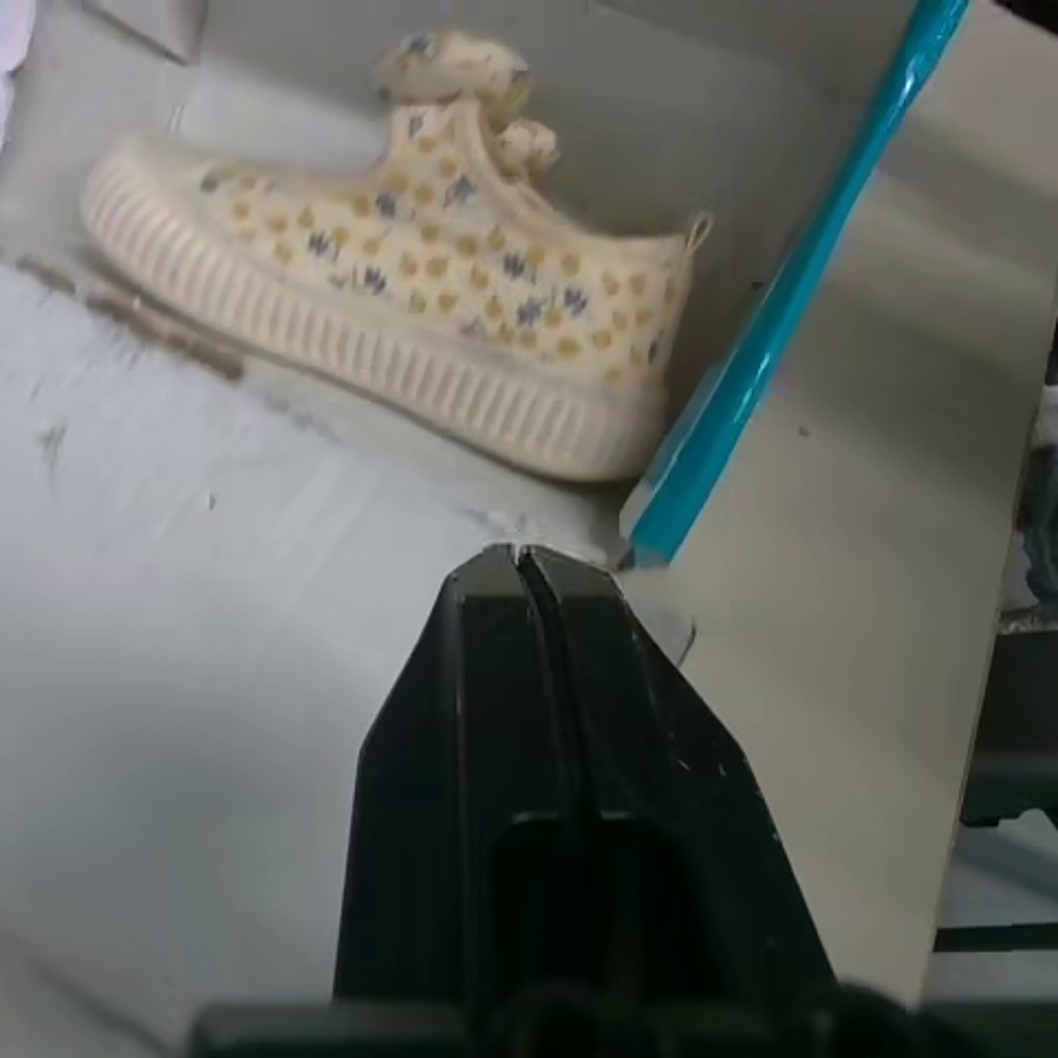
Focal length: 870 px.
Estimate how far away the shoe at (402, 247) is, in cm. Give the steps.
Real size ≈ 8.0 cm
Edges: (343, 380), (470, 98)
Apparent size = √((470 - 343)² + (380 - 98)²) = 309 px
Depth = focal length · real size / apparent size = 870 · 8.0 / 309 = 22.5 cm
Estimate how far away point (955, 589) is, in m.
0.269
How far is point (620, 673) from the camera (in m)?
0.069
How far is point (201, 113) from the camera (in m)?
0.279
